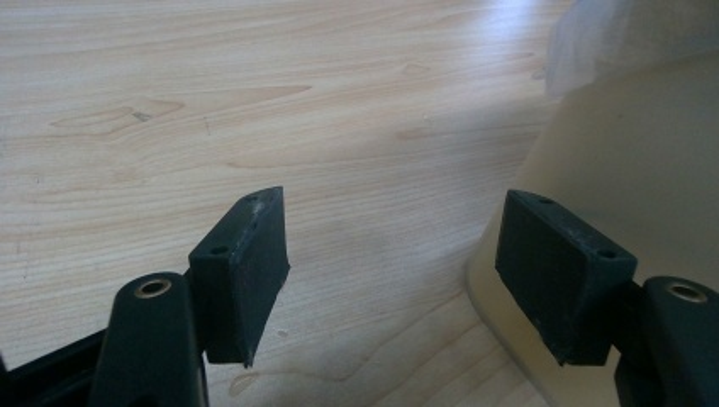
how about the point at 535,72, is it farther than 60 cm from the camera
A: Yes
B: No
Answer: B: No
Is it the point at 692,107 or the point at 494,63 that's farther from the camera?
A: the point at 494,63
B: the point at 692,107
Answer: A: the point at 494,63
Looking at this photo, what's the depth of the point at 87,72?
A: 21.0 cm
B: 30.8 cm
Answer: A: 21.0 cm
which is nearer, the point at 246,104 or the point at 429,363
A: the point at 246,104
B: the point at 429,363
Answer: B: the point at 429,363
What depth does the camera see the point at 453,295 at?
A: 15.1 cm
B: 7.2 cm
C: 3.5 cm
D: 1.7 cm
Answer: A: 15.1 cm
